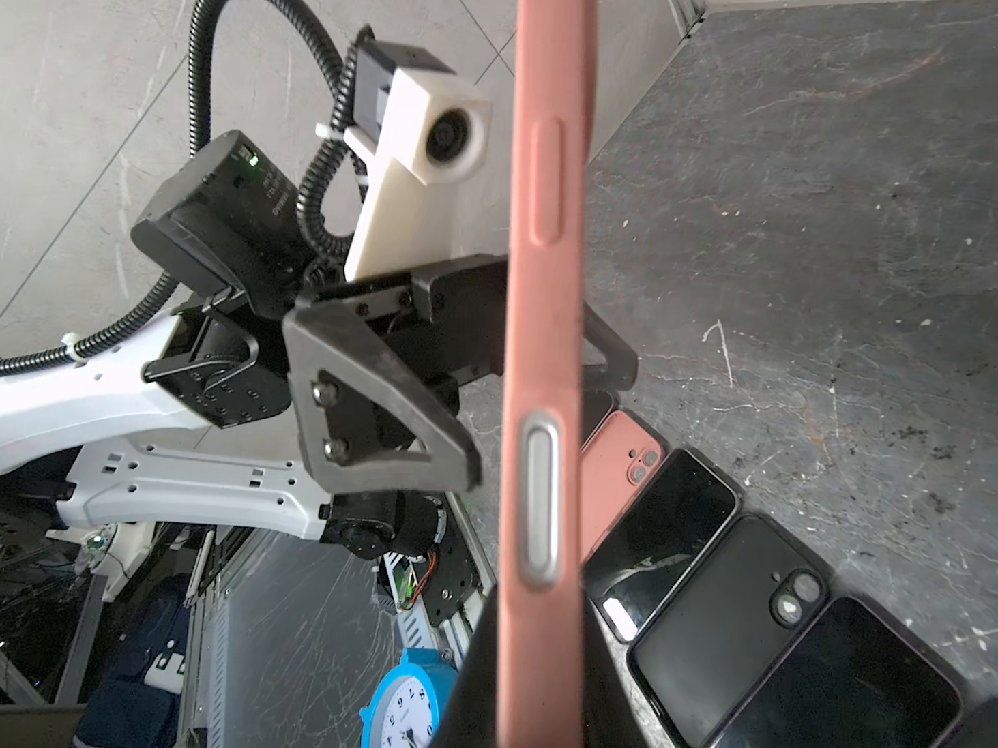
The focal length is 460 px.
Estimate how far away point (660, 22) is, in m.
0.740
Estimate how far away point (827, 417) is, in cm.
35.2
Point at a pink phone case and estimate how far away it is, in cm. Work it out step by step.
Location: (541, 609)
Endpoints: (506, 343), (581, 344)
Apparent span = sqrt((581 - 506)**2 + (344 - 343)**2) = 75 px
True span ~ 1.0 cm
Depth = focal length * true span / apparent span = 460 * 1.0 / 75 = 6.1 cm
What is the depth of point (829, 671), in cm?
28.5
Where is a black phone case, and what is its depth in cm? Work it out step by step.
Location: (713, 641)
Endpoints: (655, 709), (793, 545)
Apparent span = sqrt((793 - 655)**2 + (709 - 545)**2) = 214 px
True span ~ 15.0 cm
Depth = focal length * true span / apparent span = 460 * 15.0 / 214 = 32.2 cm
